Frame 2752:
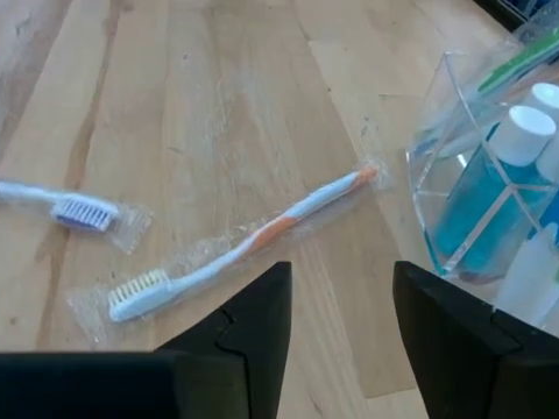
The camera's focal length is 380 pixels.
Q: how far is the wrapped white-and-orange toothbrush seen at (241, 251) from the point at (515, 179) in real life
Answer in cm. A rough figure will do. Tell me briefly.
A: They're about 14 cm apart.
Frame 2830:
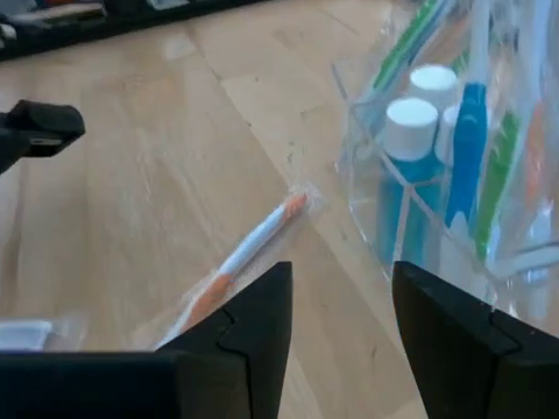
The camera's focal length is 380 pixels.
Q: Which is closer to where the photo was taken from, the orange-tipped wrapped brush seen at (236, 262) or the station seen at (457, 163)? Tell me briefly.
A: Looks like the station.
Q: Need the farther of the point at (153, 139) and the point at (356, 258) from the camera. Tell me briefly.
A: The point at (153, 139) lies farther out.
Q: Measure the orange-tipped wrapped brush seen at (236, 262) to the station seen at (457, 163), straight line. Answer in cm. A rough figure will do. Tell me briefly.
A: About 13 cm apart.
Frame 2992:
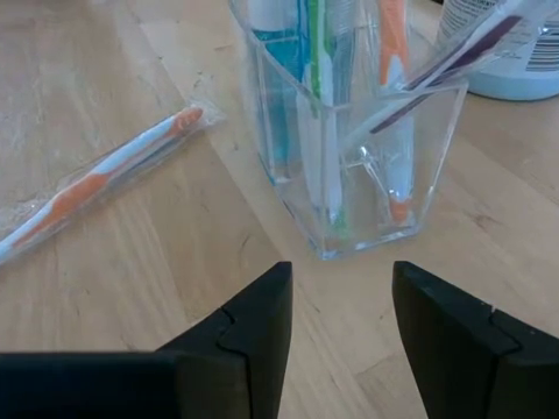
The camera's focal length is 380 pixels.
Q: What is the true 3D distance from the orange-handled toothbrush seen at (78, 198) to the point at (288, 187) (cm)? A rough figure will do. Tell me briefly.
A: About 11 cm apart.
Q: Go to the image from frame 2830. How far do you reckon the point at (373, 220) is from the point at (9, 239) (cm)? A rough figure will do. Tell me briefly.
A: Approximately 25 cm.
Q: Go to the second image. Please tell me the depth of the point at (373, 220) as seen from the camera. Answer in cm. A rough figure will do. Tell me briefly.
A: 25 cm, roughly.
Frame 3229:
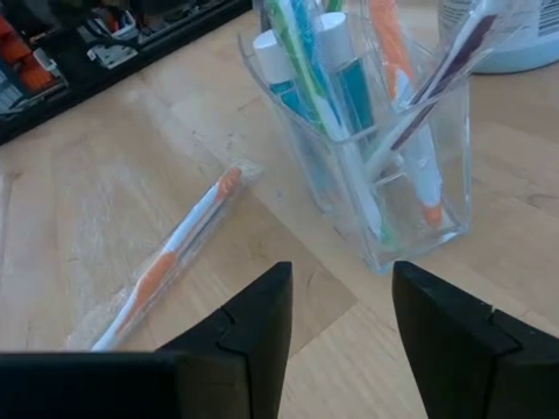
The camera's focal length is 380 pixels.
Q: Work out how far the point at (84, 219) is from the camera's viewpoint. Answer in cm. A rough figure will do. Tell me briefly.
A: Estimated at 32 cm.
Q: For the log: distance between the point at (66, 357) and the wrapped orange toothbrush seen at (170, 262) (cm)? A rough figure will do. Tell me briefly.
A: Straight line: 20 cm.
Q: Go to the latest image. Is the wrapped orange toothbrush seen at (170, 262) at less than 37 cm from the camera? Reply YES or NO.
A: YES.
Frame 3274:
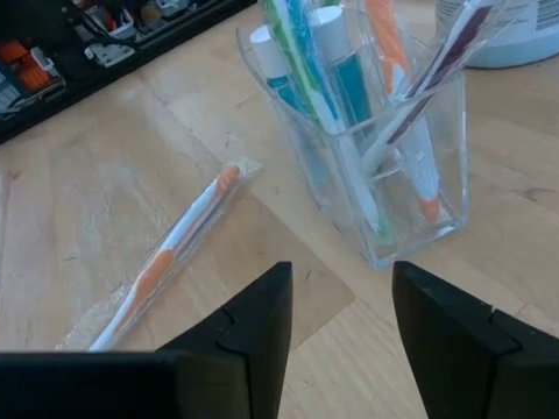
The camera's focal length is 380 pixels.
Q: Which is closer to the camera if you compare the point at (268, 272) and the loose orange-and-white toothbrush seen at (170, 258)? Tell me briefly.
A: That would be the point at (268, 272).
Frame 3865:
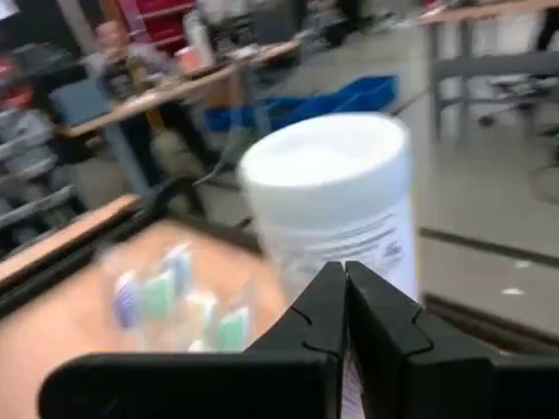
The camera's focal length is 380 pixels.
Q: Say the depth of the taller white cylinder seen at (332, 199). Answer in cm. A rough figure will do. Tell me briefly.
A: About 19 cm from the camera.
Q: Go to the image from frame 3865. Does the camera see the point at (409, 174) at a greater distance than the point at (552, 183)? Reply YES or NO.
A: NO.
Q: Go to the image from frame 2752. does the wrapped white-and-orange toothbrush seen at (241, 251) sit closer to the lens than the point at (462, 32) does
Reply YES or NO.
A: YES.
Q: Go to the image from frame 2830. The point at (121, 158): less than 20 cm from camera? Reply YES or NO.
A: NO.
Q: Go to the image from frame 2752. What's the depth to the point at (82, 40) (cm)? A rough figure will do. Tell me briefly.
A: Maybe 35 cm.
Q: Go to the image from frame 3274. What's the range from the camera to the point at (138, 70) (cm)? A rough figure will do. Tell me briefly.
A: Around 59 cm.
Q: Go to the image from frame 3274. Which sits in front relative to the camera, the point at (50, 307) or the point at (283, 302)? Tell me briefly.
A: It's the point at (283, 302).
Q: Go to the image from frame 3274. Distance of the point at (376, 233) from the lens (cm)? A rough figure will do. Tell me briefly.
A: Approximately 17 cm.
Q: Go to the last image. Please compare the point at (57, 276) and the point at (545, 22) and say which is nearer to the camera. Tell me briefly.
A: The point at (57, 276) is closest.
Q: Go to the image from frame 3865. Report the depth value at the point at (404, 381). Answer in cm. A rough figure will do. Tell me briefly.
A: Maybe 6 cm.
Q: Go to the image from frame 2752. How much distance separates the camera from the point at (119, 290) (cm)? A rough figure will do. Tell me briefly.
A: It's 19 cm away.
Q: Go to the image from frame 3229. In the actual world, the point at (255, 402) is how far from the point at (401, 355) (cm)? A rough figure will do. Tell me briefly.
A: Somewhere around 10 cm.
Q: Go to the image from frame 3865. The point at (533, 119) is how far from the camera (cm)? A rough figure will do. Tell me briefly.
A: Estimated at 248 cm.
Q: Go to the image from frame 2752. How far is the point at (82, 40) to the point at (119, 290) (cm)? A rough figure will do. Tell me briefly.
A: Just about 27 cm.
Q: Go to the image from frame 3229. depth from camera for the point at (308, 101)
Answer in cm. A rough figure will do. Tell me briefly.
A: About 16 cm.
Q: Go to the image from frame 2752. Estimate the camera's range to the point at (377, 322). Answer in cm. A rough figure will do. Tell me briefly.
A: It's about 20 cm away.
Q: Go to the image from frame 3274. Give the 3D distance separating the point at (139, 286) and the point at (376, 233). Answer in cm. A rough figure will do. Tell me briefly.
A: About 14 cm.
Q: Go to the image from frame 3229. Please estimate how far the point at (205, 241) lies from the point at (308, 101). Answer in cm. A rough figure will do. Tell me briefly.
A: 12 cm or so.
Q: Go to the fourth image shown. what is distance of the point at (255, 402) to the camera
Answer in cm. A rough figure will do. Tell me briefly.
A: Somewhere near 6 cm.
